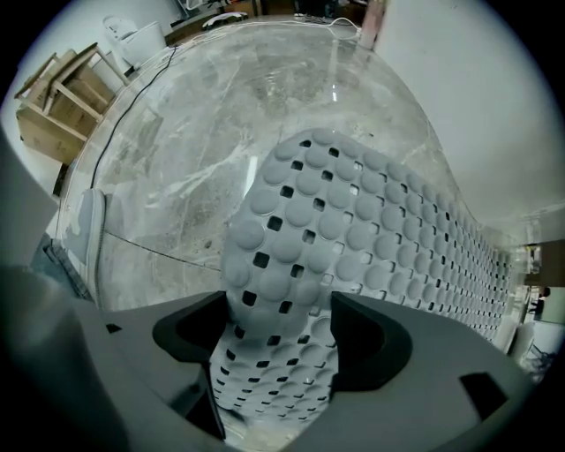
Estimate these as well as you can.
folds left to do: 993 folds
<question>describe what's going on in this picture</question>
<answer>a gripper with dark fingertips is reaching down at a grey mat covered in round bumps and small square holes. the mat lies on a shiny, see-through surface. around the edges there's a wooden stool, a cable and someone's shoe.</answer>
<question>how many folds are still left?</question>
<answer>there are 993 folds left to do.</answer>
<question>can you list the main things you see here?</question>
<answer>bumpy grey mat, gripper fingers, shoe, wooden stool, dark cable</answer>
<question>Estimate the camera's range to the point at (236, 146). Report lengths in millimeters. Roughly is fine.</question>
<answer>139</answer>
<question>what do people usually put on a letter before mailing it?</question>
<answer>a postage stamp</answer>
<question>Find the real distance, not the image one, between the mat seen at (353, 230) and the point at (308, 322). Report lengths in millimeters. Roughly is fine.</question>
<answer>76</answer>
